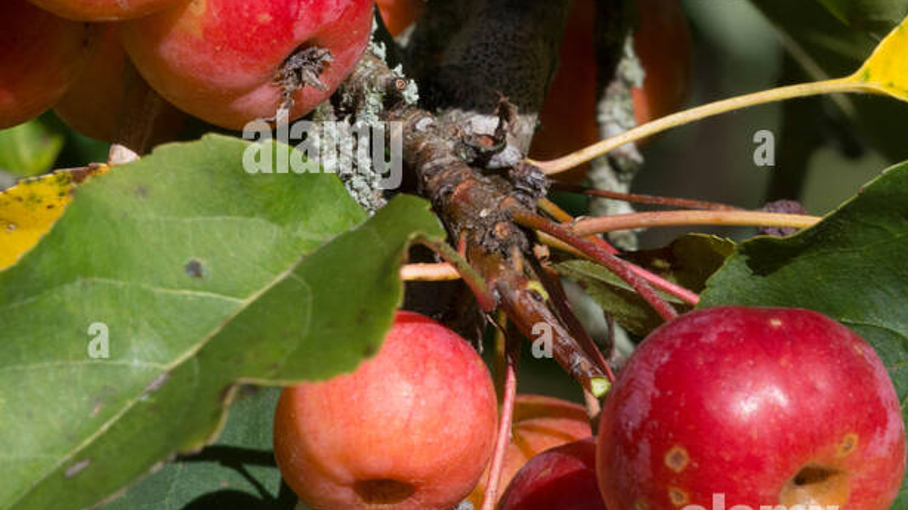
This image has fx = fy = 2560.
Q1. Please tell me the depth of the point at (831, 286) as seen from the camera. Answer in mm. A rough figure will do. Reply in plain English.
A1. Estimated at 279 mm.

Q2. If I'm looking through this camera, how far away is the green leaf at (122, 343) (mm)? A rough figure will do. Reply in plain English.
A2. I'd estimate 254 mm.

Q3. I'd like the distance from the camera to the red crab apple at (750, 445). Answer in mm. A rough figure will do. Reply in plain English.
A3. The depth is 252 mm.

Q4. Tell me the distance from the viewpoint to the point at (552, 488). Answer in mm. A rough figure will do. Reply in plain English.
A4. Roughly 285 mm.

